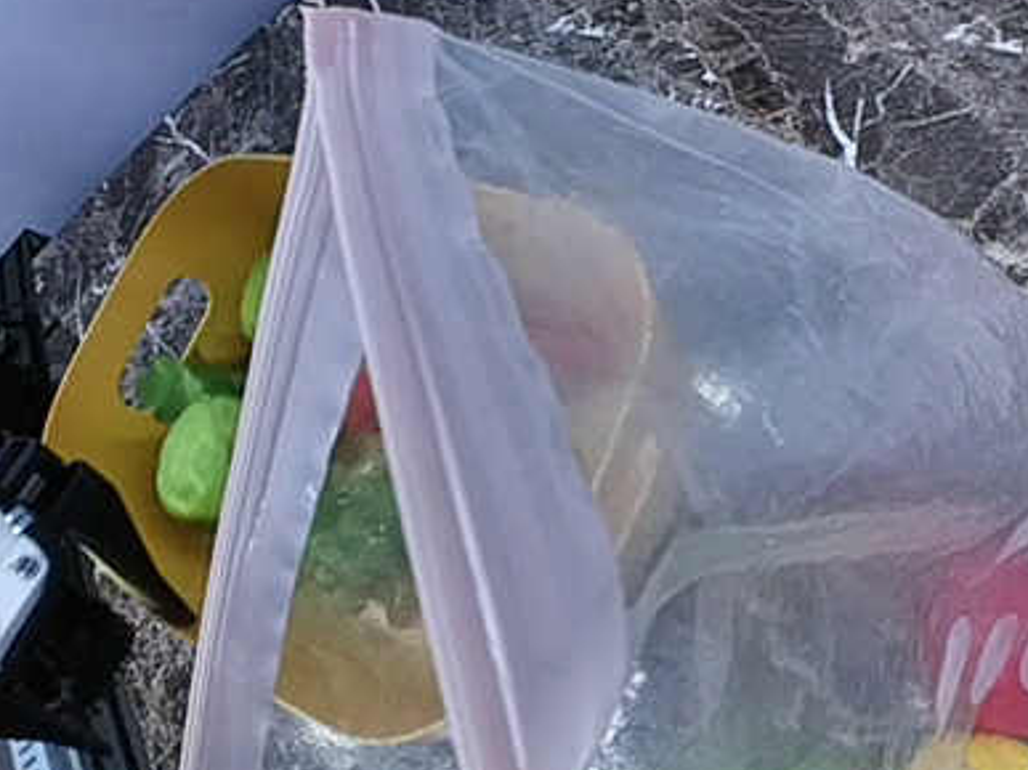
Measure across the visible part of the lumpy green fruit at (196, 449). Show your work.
Physical size ~ 6.1 cm
Edge pixels: (183, 518), (207, 399)
Size in pixels = sqrt((207 - 183)**2 + (518 - 399)**2) = 121 px
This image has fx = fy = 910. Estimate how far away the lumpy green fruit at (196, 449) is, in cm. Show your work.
Depth = focal length * physical size / size in pixels = 910 * 6.1 / 121 = 45.9 cm
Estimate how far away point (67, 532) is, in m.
0.280
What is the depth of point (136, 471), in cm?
45.8
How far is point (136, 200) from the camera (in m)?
0.720
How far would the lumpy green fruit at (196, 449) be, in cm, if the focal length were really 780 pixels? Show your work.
Depth = focal length * physical size / size in pixels = 780 * 6.1 / 121 = 39.3 cm
